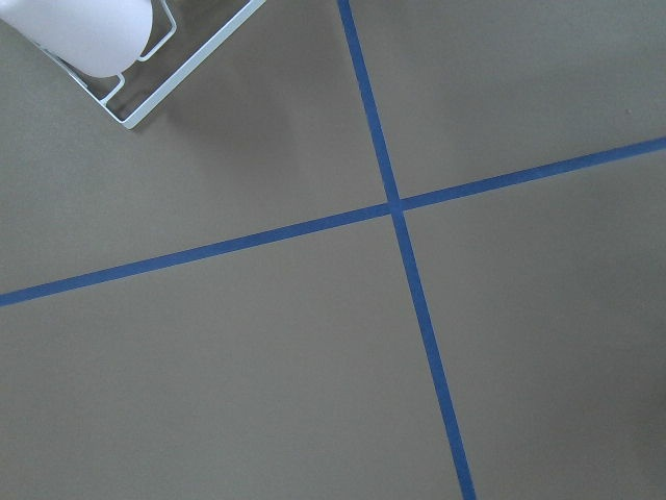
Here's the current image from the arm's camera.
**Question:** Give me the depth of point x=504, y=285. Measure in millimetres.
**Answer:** Estimated at 388 mm.

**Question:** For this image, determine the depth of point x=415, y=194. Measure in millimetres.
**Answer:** I'd say 399 mm.

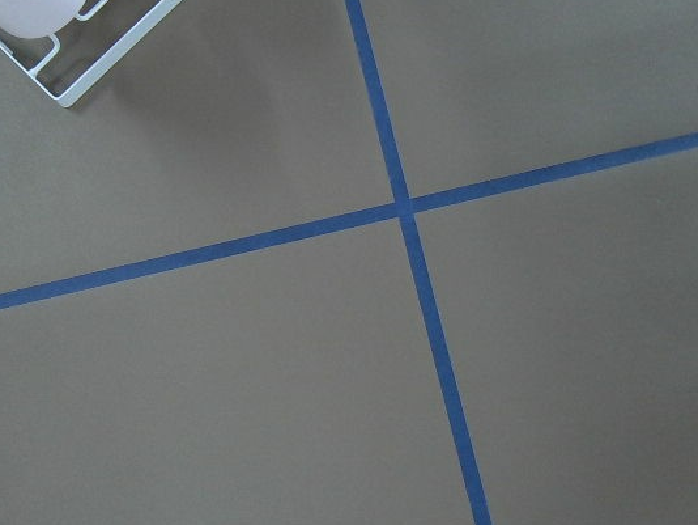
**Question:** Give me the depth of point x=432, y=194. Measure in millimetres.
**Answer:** Estimated at 397 mm.

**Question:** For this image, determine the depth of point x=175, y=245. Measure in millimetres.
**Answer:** I'd say 393 mm.

